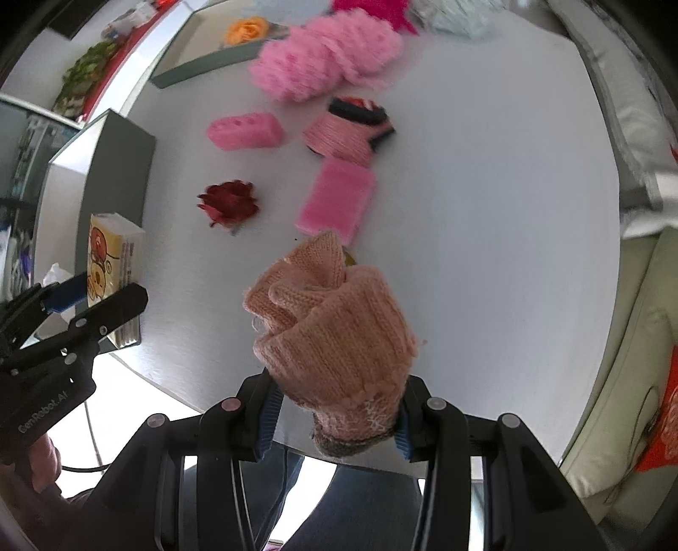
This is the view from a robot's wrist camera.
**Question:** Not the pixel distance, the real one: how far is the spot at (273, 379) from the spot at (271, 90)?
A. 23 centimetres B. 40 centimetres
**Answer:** A.

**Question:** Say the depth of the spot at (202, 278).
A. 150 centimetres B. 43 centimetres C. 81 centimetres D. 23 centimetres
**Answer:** D.

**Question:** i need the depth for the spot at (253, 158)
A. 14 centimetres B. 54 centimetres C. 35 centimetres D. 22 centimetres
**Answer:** D.

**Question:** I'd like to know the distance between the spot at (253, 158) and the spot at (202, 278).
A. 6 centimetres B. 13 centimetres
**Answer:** B.

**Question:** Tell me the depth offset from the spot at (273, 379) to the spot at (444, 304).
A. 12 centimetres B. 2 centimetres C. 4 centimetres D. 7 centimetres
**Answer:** A.

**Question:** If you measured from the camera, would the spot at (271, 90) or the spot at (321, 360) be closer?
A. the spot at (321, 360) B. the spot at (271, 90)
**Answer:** A.

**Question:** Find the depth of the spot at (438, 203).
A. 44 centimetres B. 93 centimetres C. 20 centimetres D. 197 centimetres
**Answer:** C.

